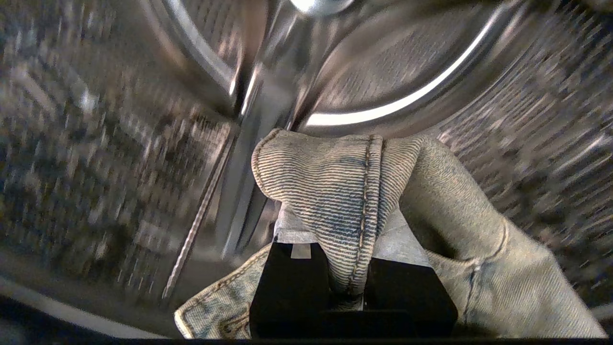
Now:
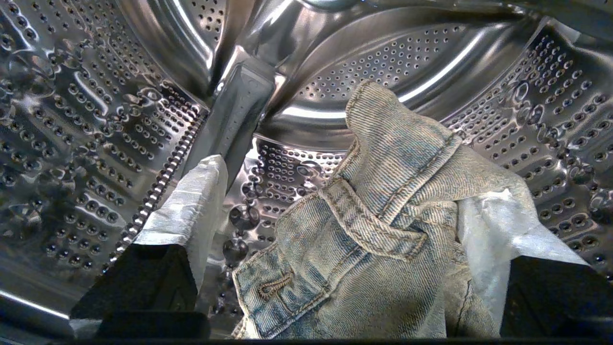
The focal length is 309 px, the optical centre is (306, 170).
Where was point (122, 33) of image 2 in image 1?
[154, 70]
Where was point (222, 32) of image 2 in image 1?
[240, 55]
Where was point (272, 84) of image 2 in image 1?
[294, 94]
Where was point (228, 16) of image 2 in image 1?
[244, 38]
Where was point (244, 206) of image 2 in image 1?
hidden
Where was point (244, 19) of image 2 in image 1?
[259, 39]
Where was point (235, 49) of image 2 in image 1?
[255, 67]
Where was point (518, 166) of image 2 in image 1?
[554, 143]
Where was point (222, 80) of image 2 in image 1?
[246, 99]
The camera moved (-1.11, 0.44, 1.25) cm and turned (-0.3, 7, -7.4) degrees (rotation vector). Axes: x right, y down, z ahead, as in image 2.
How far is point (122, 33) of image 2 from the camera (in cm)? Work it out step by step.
Same point in image 1: (154, 70)
Lens distortion: small
Corrected for the turn = (154, 70) rotated by (0.3, -7, 7.4) degrees = (119, 39)
Shift in y = 39 - 33 = 6 px, too small to triangulate
Depth ~ 40.0 cm
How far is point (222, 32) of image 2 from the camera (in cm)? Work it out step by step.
Same point in image 1: (240, 55)
Lens distortion: small
Corrected for the turn = (240, 55) rotated by (0.3, -7, 7.4) degrees = (215, 39)
Shift in x = 215 - 222 = -7 px, too small to triangulate
Depth ~ 49.4 cm
